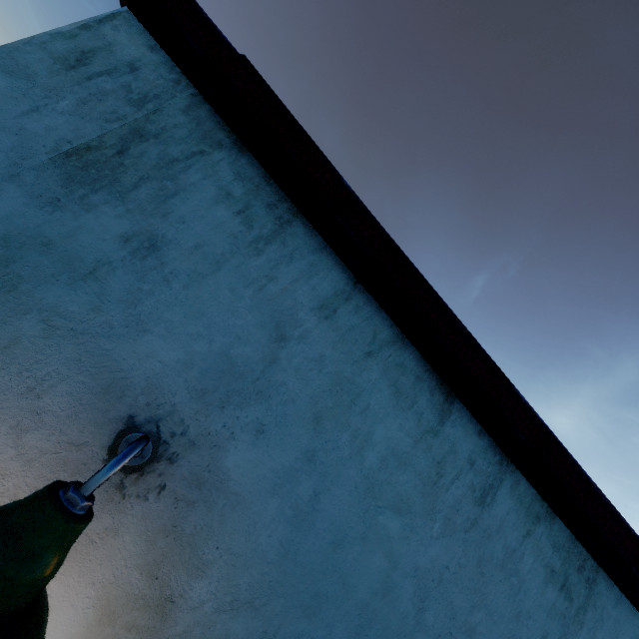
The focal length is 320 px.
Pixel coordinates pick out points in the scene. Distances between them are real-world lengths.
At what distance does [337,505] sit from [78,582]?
0.95 metres

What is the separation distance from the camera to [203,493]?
1.24 meters

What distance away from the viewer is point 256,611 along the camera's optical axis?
4.00ft

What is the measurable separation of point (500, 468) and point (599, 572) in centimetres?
84

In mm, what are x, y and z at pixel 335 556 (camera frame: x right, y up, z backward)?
(69, -999, -1346)

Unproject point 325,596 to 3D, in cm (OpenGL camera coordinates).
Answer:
(3, -113, -130)

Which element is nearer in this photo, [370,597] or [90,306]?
[90,306]

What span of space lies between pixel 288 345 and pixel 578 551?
194 cm

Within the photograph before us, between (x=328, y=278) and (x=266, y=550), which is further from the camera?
(x=328, y=278)

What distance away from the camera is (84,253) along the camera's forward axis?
127 cm

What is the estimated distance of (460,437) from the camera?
164 cm

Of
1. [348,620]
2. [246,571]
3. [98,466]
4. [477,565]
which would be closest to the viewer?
[98,466]

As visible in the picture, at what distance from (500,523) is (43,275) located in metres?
2.34

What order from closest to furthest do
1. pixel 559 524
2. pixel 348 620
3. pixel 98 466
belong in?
1. pixel 98 466
2. pixel 348 620
3. pixel 559 524

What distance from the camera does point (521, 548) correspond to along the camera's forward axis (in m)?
1.62

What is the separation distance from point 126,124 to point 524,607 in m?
2.95

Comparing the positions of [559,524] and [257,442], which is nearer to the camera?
[257,442]

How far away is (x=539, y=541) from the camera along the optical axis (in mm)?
1665

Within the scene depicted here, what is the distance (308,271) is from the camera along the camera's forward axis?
61.1 inches

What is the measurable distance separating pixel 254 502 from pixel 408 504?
718 millimetres

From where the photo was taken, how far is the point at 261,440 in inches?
52.8

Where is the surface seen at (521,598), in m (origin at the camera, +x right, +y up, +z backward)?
(1.00, -1.37, -1.57)

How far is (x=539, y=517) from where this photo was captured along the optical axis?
5.56ft
